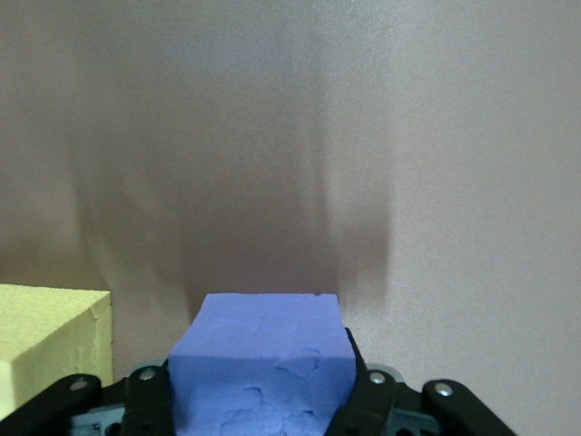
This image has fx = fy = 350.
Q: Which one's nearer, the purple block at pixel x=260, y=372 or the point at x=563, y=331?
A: The purple block at pixel x=260, y=372.
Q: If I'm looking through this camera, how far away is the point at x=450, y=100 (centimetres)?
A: 15.1 cm.
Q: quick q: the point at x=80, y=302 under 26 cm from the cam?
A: Yes.
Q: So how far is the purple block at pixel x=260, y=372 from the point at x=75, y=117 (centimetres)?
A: 13.7 cm.
